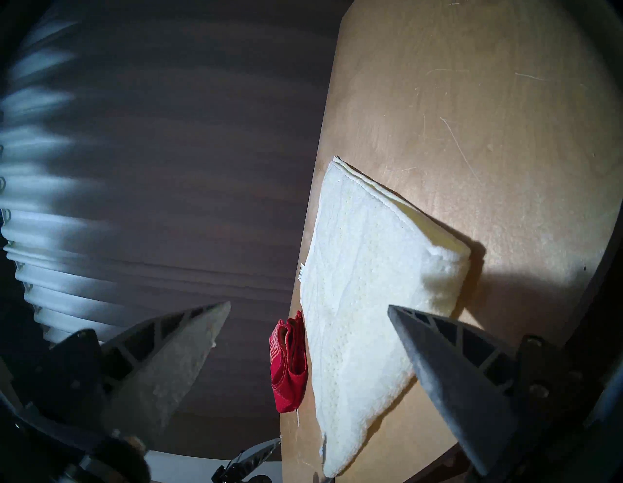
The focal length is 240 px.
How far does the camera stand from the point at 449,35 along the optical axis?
0.442 feet

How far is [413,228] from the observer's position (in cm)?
14.9

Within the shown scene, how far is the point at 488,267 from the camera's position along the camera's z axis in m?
0.107

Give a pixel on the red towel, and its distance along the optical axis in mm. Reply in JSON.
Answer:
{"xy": [288, 367], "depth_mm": 464}

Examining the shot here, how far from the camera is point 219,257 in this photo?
1.302 meters

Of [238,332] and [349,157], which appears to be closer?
[349,157]

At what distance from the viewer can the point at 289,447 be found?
556mm

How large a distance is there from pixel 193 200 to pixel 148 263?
1.633 feet

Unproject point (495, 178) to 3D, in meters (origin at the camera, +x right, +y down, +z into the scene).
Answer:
(0.093, -0.031, 0.106)

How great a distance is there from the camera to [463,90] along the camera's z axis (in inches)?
5.00

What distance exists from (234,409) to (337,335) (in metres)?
2.391

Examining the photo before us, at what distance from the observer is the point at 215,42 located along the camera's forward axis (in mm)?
846

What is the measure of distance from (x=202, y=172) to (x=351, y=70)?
36.43 inches

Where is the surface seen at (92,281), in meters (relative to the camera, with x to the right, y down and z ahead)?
(-1.378, 0.268, 1.303)

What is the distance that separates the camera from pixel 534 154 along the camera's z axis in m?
0.084

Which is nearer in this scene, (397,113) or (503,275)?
(503,275)

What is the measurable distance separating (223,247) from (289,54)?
97.3cm

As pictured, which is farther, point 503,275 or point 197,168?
point 197,168
